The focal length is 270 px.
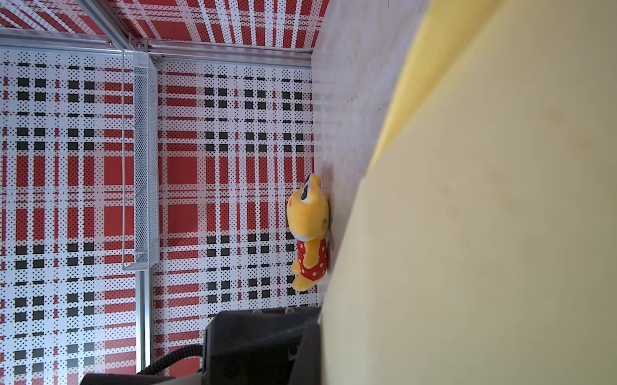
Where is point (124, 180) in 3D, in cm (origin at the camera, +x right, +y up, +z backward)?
(-45.2, 2.9, -68.0)

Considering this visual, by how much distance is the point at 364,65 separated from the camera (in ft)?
1.080

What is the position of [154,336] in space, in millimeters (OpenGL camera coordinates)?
(-373, -329, -672)

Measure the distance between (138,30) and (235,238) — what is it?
1.690ft

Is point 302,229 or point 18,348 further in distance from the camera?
point 18,348

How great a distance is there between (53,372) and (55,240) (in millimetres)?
281

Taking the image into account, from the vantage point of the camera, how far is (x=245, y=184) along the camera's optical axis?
726mm

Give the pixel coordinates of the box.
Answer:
(511, 246)

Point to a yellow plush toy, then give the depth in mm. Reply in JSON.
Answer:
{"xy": [310, 230], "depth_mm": 493}

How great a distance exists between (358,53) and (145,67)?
1.778 feet

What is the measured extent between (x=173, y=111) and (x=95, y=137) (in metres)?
0.189

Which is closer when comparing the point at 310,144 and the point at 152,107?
the point at 152,107

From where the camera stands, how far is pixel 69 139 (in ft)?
2.187

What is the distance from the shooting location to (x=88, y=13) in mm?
531

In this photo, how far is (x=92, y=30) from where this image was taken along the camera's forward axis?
0.637m

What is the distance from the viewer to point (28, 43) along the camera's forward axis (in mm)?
644

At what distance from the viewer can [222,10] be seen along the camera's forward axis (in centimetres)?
58.7

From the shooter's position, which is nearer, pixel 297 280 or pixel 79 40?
pixel 297 280

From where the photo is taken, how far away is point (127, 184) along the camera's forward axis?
68.1cm
